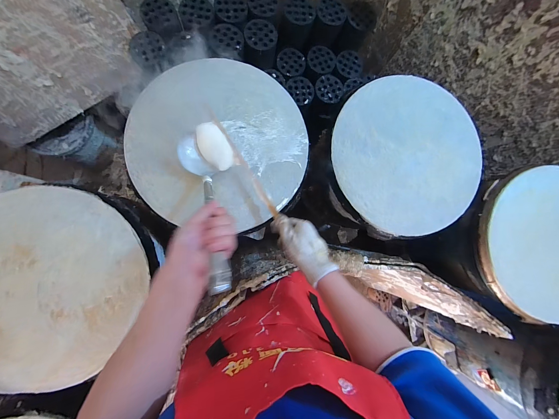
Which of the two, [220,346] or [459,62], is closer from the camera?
[220,346]

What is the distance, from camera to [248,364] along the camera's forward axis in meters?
0.290

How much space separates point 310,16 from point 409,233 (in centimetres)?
71.2

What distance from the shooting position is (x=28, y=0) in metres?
0.638

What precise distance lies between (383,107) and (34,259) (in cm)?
80.1

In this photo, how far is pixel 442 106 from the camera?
1.942 feet

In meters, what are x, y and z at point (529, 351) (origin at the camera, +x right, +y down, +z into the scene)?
(0.709, 0.403, 0.665)

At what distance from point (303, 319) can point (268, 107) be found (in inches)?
18.35

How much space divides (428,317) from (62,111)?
1.696 meters

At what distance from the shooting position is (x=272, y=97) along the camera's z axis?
1.756 feet

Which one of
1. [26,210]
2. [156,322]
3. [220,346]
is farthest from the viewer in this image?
[26,210]

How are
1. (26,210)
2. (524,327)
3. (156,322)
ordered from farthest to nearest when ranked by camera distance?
(524,327) > (26,210) > (156,322)

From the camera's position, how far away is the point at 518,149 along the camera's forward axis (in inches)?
35.03

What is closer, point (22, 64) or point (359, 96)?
point (359, 96)

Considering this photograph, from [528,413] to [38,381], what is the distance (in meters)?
1.218

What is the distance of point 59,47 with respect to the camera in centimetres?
72.8

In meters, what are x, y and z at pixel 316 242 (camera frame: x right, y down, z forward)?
(0.066, 0.059, 0.423)

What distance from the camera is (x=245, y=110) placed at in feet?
1.706

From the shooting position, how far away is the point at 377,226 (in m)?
0.554

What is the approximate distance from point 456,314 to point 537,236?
13.71 inches

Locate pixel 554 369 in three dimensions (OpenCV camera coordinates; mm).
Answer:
(715, 415, 610)

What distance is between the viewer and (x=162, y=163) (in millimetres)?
495
